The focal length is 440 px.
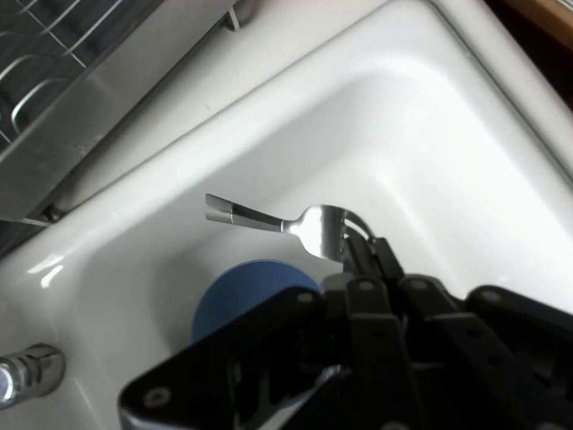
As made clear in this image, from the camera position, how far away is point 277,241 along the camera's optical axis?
1.897ft

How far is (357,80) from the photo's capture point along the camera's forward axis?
1.330ft

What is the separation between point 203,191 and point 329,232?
256mm

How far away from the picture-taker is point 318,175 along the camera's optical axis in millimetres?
570

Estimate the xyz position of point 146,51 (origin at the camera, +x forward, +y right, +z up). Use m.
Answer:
(0.334, -0.106, 0.124)

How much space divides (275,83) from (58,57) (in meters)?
0.19

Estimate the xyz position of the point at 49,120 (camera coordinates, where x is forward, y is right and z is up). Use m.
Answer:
(0.309, -0.167, 0.067)

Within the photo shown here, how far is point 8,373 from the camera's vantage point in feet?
1.11

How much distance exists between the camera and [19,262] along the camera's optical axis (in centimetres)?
41.0

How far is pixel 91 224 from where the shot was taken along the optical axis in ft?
1.35

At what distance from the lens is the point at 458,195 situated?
1.518 feet

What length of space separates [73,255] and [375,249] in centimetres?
34.5

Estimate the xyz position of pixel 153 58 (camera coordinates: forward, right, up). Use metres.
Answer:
(0.348, -0.105, 0.124)

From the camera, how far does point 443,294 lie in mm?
124

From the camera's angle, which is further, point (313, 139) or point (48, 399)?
point (313, 139)

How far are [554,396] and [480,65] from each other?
37.4 cm

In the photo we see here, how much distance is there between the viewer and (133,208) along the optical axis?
0.41 m

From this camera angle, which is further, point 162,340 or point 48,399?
point 162,340

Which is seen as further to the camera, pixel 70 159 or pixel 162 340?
pixel 162 340

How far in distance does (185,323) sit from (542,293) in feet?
1.32

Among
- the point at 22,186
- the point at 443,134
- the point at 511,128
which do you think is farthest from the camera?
the point at 443,134

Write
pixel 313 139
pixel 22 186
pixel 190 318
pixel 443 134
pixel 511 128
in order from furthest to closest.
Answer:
pixel 190 318
pixel 313 139
pixel 443 134
pixel 511 128
pixel 22 186

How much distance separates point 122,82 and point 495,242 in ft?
1.26
